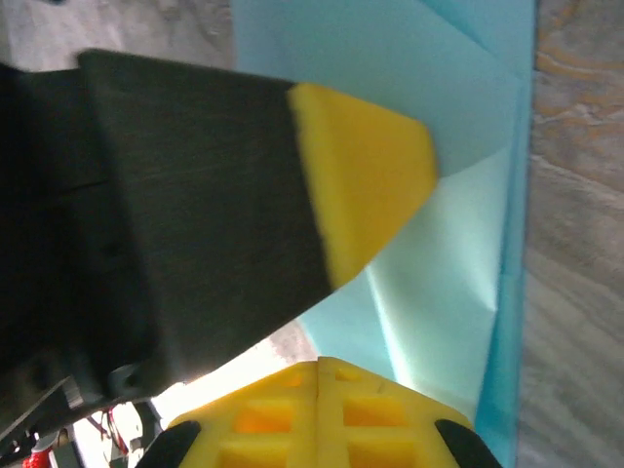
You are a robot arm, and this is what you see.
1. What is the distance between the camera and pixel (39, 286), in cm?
6.4 cm.
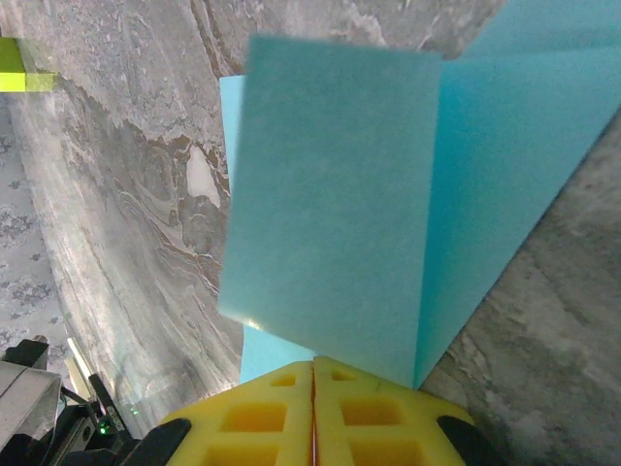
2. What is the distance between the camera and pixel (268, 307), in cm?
9.1 cm.
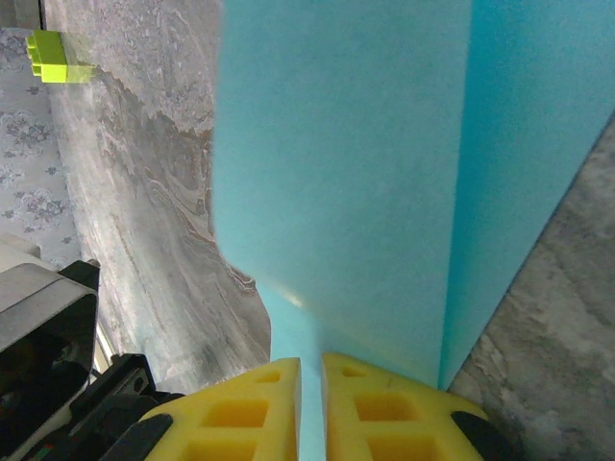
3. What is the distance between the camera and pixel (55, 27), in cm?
34.1 cm.
